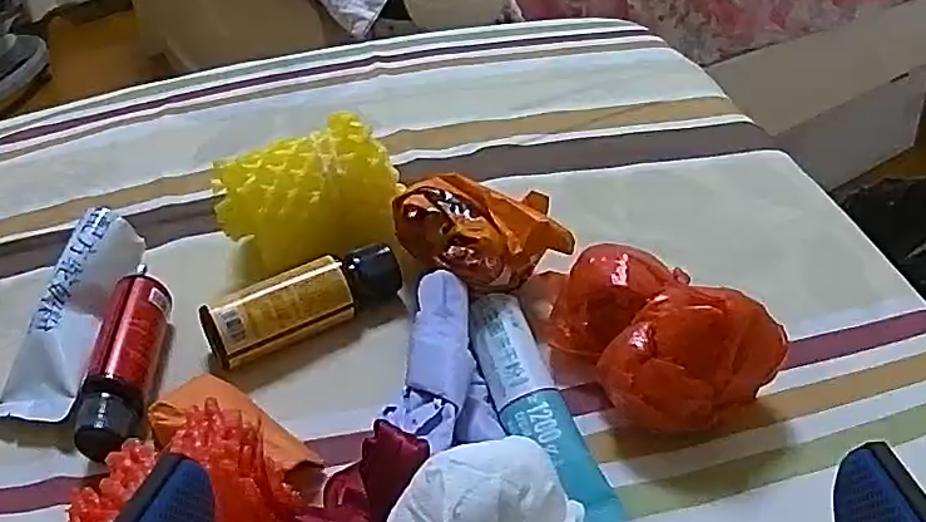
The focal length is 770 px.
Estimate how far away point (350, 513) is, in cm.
17.5
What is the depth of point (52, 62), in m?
2.17
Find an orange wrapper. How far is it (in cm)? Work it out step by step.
Location: (451, 222)
Edge pixels: (394, 218), (551, 251)
Size in pixels = sqrt((551 - 394)^2 + (251 - 218)^2) = 160 px
Actual size ≈ 5.4 cm
Depth = focal length * actual size / size in pixels = 770 * 5.4 / 160 = 26.0 cm
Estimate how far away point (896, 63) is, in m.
1.32
